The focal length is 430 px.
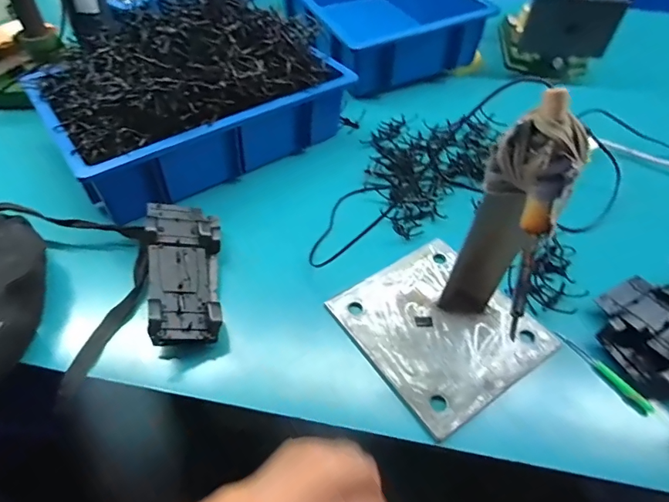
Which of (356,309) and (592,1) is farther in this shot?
(592,1)

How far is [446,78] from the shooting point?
0.931 meters

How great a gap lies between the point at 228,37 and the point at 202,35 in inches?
1.56

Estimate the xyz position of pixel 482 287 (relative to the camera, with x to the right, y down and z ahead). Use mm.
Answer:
(167, 42, 509)

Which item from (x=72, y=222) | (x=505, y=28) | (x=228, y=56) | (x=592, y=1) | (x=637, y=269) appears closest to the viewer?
(x=72, y=222)

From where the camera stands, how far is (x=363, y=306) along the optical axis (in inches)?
21.01

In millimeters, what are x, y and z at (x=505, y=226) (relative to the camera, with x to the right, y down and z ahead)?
(175, -25, 463)

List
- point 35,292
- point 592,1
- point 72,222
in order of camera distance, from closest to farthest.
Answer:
point 35,292 → point 72,222 → point 592,1

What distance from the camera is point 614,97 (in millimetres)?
885

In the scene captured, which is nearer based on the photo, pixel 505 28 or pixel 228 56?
pixel 228 56

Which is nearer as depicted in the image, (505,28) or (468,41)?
(468,41)

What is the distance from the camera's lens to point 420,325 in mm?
524

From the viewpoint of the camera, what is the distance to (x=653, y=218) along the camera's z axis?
711mm

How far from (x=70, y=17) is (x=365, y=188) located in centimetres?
65.2

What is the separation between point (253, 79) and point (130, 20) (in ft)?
0.677

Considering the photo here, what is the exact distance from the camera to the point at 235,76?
597 millimetres

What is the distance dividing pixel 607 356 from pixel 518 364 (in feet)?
0.329

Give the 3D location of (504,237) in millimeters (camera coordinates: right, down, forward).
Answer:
(177, -14, 472)

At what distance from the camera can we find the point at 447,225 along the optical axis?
0.630 metres

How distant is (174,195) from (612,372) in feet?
1.919

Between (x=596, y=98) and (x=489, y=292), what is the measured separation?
24.23 inches

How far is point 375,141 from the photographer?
76.0 cm

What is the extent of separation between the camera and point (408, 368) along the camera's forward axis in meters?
0.486
